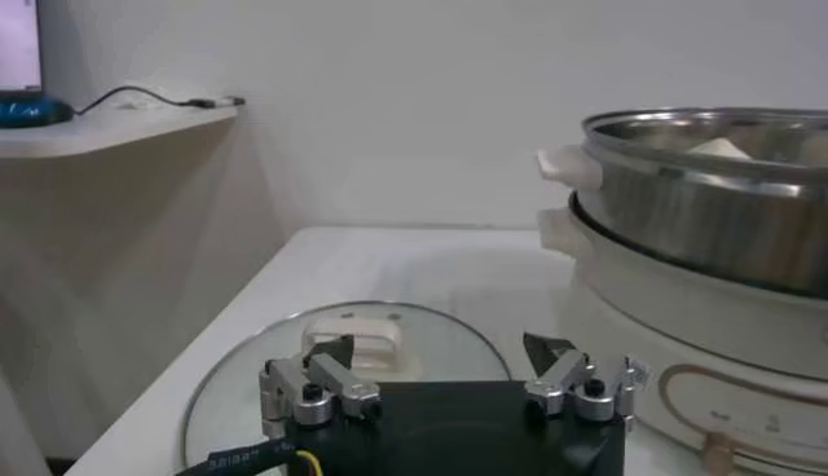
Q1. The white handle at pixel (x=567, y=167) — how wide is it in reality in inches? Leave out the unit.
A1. 1.8

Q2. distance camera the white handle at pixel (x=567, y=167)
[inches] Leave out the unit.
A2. 13.2

